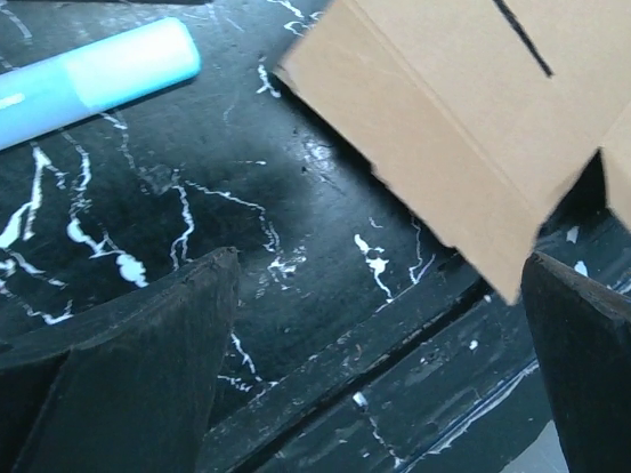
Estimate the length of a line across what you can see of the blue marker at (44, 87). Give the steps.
Real size ≈ 2.4 cm
Opposite edges: (35, 63), (59, 127)
Apparent size = √((59 - 35)² + (127 - 63)²) = 68 px
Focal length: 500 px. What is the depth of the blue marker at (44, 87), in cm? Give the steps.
Distance = focal length · real size / apparent size = 500 · 2.4 / 68 = 17.6 cm
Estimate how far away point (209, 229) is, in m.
0.23
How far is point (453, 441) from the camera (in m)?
0.31
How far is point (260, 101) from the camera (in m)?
0.23
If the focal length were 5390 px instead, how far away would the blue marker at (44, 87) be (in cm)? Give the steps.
Distance = focal length · real size / apparent size = 5390 · 2.4 / 68 = 190.2 cm
